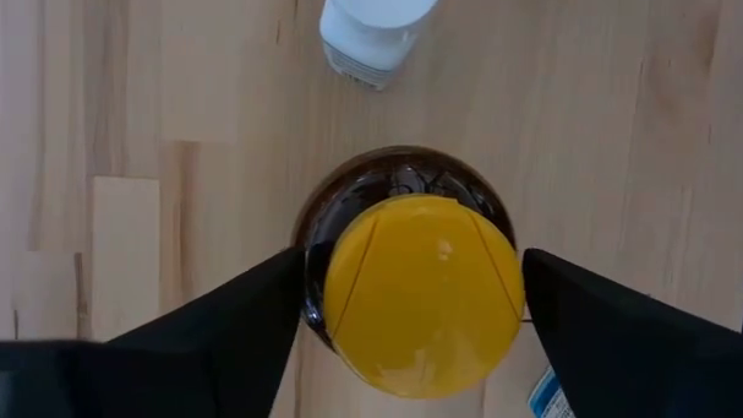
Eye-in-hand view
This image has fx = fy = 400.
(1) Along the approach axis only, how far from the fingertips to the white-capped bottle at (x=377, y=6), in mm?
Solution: 53 mm
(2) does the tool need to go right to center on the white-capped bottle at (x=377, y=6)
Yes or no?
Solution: no
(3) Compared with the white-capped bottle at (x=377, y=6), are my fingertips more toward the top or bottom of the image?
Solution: bottom
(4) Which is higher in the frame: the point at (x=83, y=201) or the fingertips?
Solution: the point at (x=83, y=201)
